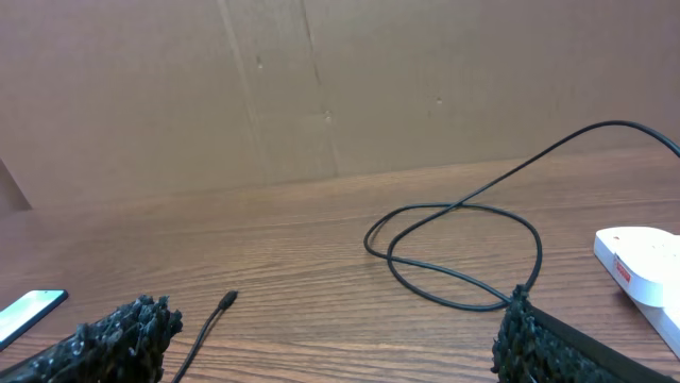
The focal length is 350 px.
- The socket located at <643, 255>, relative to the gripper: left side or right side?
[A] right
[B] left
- [A]
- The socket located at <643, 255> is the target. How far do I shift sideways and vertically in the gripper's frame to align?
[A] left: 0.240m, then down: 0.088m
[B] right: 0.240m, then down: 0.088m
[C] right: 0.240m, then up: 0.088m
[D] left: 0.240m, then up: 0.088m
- [B]
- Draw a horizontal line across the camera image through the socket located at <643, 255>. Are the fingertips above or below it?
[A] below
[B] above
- [A]
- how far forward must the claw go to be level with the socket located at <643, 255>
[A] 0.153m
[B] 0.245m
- [A]
